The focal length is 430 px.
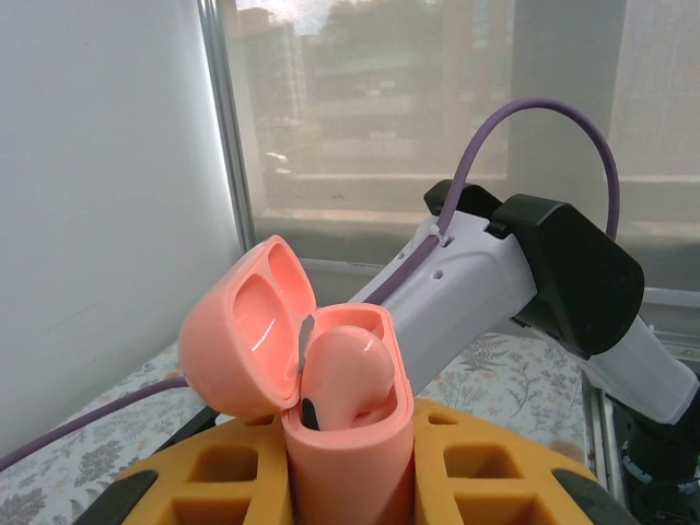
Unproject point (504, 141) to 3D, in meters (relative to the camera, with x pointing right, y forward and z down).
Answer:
(0.284, 0.763, -0.216)

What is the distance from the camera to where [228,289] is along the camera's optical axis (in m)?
0.07

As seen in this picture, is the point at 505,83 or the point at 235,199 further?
the point at 235,199

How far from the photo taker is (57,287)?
662mm

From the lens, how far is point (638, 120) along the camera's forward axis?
0.68m

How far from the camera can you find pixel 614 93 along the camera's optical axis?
674mm

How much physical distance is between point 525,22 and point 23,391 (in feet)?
3.15

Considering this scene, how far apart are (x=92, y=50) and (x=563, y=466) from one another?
0.84 meters

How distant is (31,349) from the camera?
635 mm

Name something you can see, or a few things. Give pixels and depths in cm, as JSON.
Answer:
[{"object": "seated earbud", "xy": [348, 366], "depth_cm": 6.7}, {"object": "pink charging case", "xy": [348, 438], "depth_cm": 6.0}]

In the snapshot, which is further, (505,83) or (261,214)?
(261,214)

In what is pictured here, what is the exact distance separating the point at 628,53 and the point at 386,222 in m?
0.49

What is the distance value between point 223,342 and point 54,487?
0.64 metres

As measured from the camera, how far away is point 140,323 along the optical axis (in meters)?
0.81

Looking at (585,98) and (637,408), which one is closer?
(637,408)

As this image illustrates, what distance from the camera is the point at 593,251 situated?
22.4cm

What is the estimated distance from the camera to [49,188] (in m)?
0.64

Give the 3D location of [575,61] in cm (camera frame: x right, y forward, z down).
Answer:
(36.7, 67.8, -32.0)
